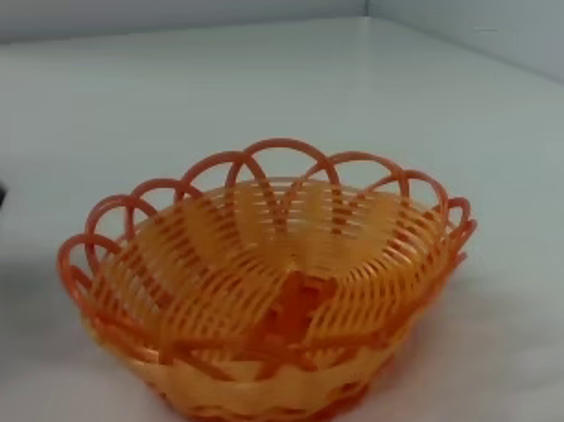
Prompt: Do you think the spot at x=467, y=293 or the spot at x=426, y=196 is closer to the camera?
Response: the spot at x=467, y=293

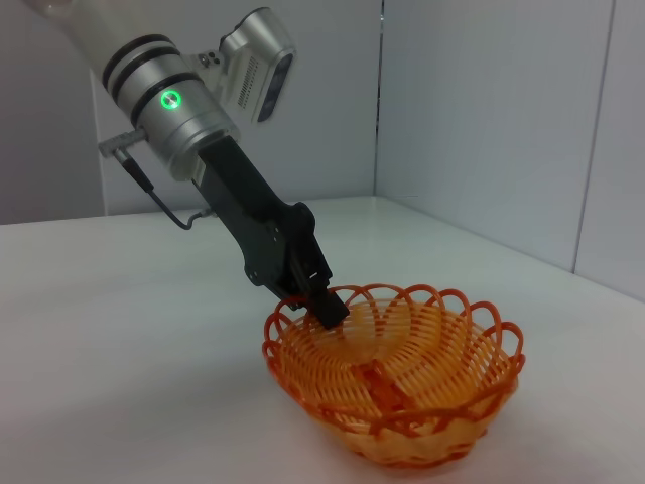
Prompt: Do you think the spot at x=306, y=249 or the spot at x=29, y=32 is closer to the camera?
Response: the spot at x=306, y=249

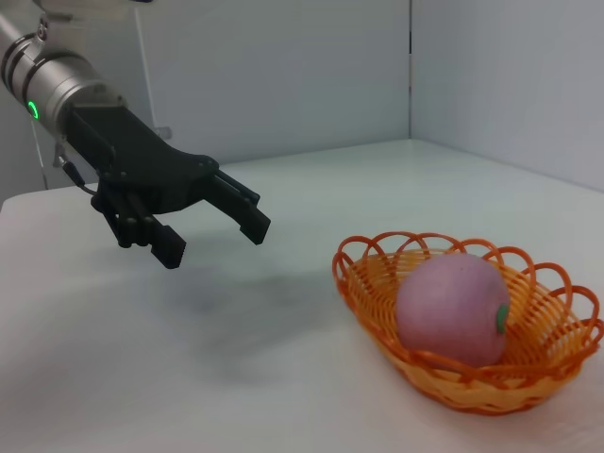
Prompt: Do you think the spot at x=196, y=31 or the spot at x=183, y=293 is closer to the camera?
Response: the spot at x=183, y=293

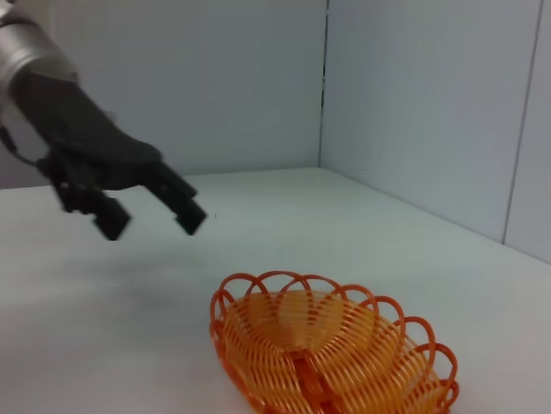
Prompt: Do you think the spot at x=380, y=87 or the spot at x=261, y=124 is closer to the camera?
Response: the spot at x=380, y=87

